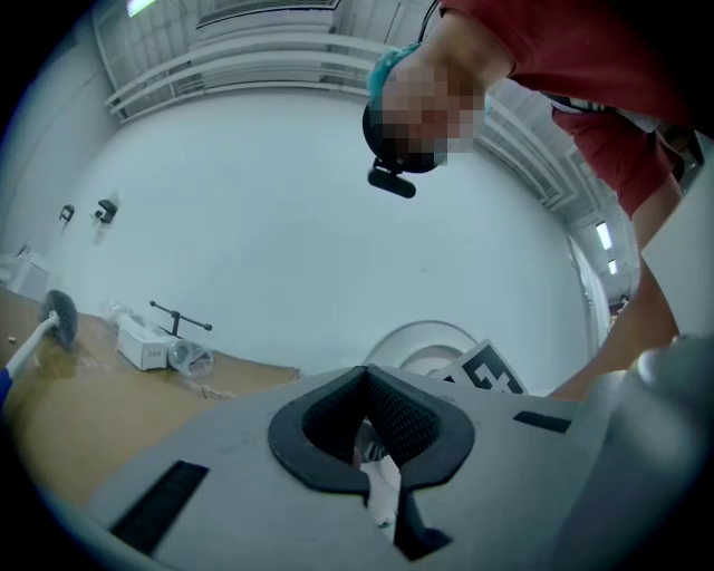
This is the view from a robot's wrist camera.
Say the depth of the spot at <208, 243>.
46.3 centimetres
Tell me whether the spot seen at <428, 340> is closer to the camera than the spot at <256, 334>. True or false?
true
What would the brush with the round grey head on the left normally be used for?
A brush like that is normally used for scrubbing, such as cleaning a toilet bowl.
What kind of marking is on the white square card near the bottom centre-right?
It has a blocky black-and-white pattern, like a printed fiducial marker.
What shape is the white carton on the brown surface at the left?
It is a rectangular box shape.
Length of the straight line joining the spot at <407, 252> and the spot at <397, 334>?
41.3 centimetres
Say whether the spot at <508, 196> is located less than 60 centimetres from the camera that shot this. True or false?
false
